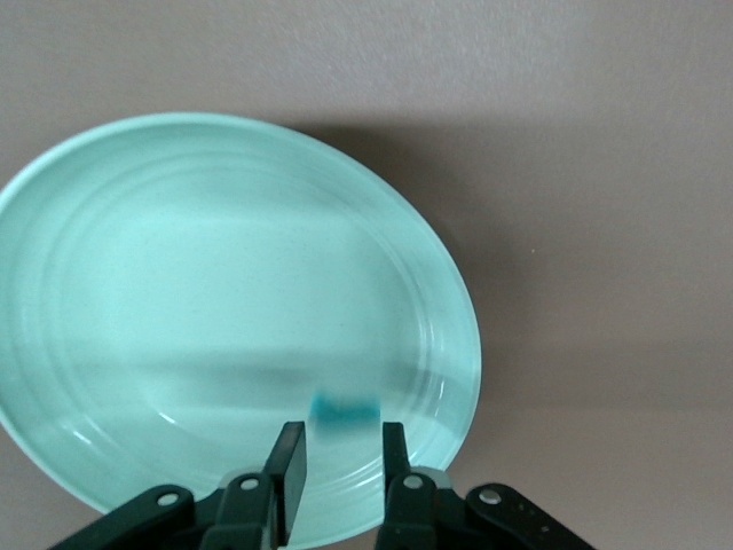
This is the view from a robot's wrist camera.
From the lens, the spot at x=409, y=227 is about 6.1 inches away.
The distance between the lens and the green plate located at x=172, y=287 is 7.2 inches.
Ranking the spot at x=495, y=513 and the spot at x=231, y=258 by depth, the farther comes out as the spot at x=231, y=258.
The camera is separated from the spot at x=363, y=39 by 6.0 inches.
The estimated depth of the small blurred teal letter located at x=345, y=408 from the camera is 7.9 inches.
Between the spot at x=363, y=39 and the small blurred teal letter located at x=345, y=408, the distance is 5.9 inches.
